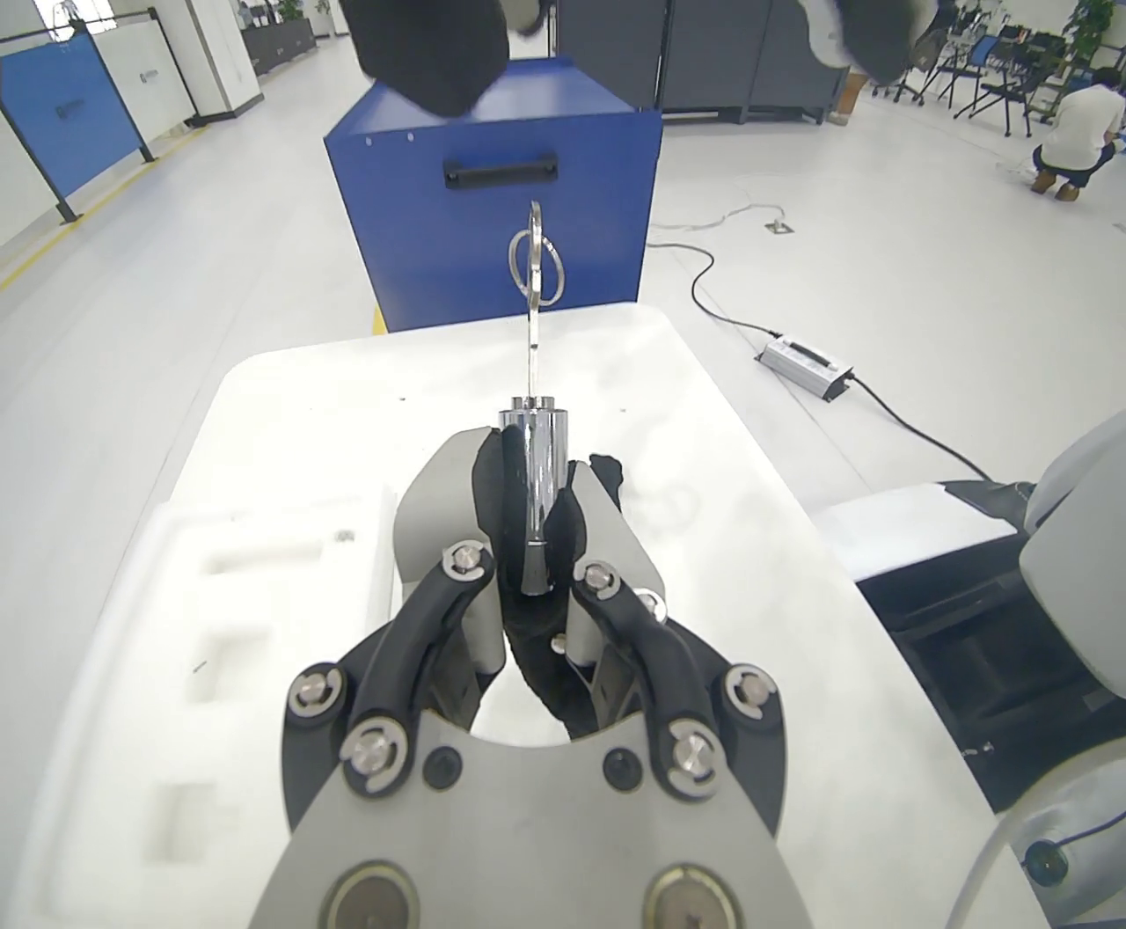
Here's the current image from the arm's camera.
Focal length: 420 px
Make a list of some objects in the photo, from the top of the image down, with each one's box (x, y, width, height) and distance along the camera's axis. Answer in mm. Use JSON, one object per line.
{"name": "dark gray cabinet", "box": [555, 0, 292, 122], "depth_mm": 3094}
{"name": "dark gray cabinet", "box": [242, 18, 74, 58], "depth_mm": 4827}
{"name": "white partition panel", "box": [92, 20, 103, 122], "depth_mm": 3352}
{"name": "blue metal cabinet", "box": [325, 58, 337, 274], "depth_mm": 532}
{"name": "silver power adapter", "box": [757, 336, 95, 65], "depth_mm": 1310}
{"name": "white foam tray", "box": [7, 488, 388, 441], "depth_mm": 225}

